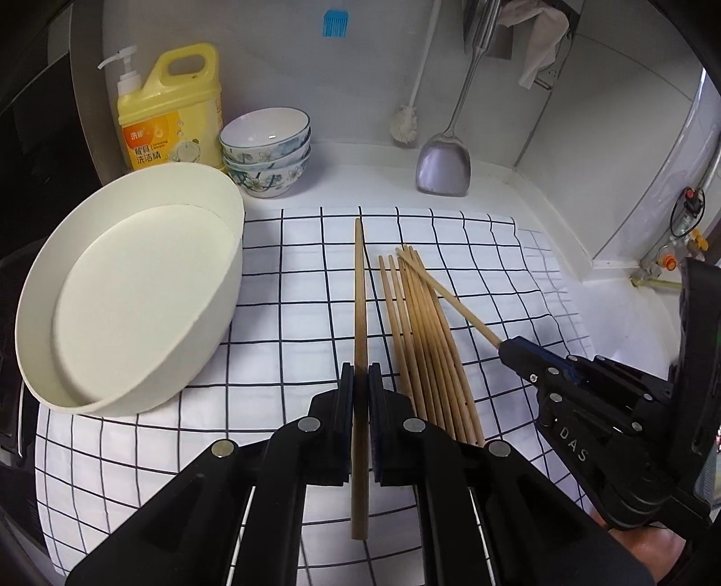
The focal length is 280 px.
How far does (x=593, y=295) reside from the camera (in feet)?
1.169

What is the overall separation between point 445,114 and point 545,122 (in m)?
0.224

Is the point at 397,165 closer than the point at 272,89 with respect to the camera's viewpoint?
No

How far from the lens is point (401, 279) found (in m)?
0.295

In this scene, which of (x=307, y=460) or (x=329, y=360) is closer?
(x=307, y=460)

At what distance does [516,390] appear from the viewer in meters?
0.243

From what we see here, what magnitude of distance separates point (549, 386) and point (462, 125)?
1.474 ft

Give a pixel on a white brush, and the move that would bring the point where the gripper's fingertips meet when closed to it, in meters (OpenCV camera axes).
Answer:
(406,122), offset (0.070, -0.311, 0.228)

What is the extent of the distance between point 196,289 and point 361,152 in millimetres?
331

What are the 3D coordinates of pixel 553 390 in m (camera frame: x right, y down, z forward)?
(0.100, 0.046, 0.113)

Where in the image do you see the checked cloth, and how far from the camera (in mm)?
(293,280), 272 mm

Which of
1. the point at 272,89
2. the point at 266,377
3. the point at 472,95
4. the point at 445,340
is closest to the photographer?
the point at 266,377

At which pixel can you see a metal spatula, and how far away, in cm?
(444,167), 35.8 cm

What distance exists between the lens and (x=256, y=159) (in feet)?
0.880

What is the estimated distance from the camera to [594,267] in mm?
338

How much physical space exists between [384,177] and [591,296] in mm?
409

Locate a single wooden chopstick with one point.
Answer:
(359,280)

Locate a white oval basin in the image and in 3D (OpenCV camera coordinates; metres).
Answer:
(225, 280), at (-0.092, -0.015, 0.173)

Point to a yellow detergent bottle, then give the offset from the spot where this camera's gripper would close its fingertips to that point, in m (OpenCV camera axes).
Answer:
(174, 113), offset (-0.215, -0.252, 0.077)

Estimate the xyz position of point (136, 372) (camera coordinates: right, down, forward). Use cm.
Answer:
(-18.8, 5.9, 16.9)

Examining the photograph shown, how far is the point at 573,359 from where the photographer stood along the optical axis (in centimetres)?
13.8

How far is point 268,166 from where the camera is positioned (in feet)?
0.920

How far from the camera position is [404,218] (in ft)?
1.091
